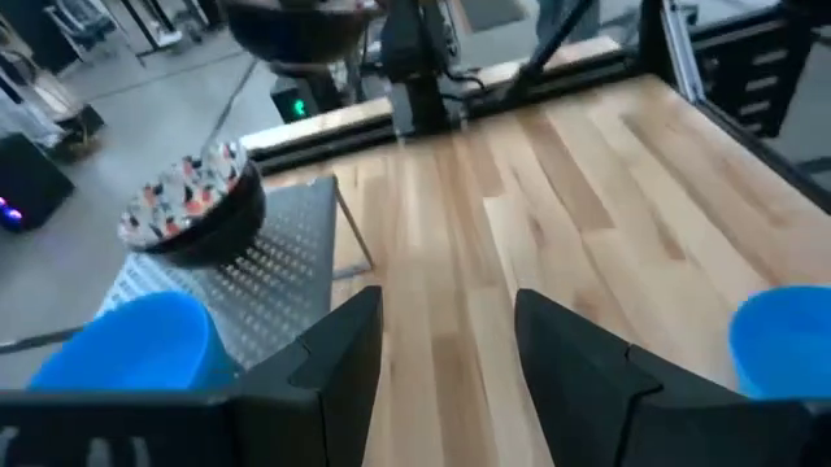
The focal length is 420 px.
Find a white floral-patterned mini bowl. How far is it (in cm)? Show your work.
Location: (174, 201)
Endpoints: (121, 239), (243, 152)
Apparent span = √((243 - 121)² + (239 - 152)²) = 150 px
Real span ≈ 11.5 cm
Depth = focal length × real span / apparent span = 420 × 11.5 / 150 = 32.2 cm
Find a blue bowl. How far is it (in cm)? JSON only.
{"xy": [781, 326], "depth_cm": 33.3}
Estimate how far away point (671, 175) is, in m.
0.506
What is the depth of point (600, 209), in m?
0.496
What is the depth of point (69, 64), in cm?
466.3
